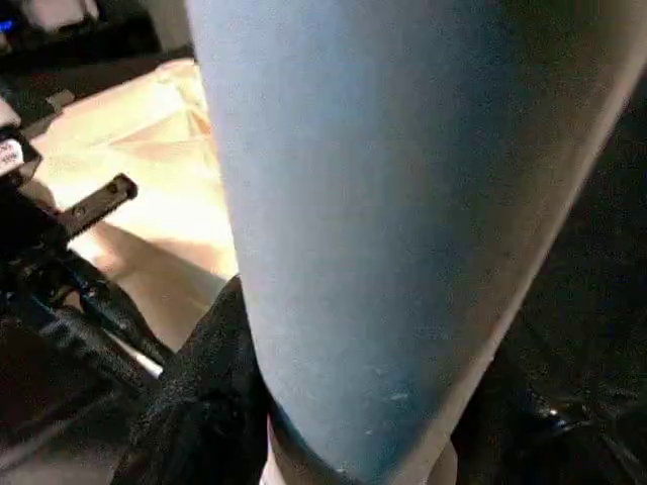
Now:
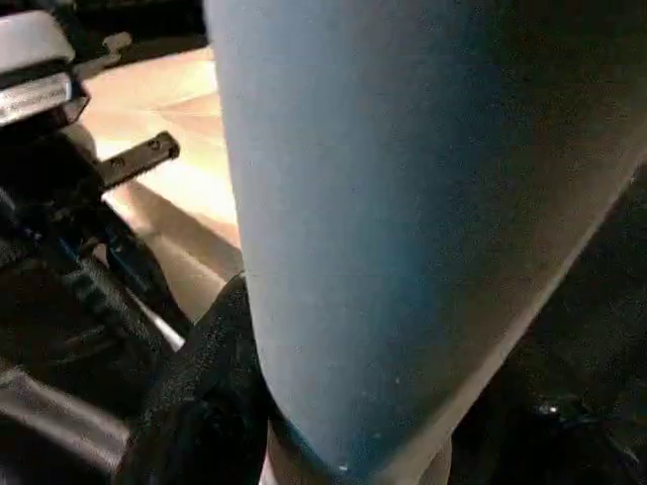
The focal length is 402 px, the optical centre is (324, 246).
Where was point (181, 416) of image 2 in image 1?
on the gripper
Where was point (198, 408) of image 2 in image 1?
on the gripper
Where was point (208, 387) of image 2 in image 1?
on the gripper
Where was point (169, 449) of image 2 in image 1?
on the gripper
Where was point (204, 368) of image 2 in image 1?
on the gripper
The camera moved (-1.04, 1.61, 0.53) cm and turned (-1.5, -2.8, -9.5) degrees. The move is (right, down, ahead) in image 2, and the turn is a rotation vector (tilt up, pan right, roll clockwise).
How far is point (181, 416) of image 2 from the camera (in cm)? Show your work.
In image 1: it moves with the camera, so can't triangulate
Depth: about 6.1 cm
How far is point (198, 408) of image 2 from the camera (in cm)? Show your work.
In image 1: it moves with the camera, so can't triangulate
Depth: about 6.3 cm
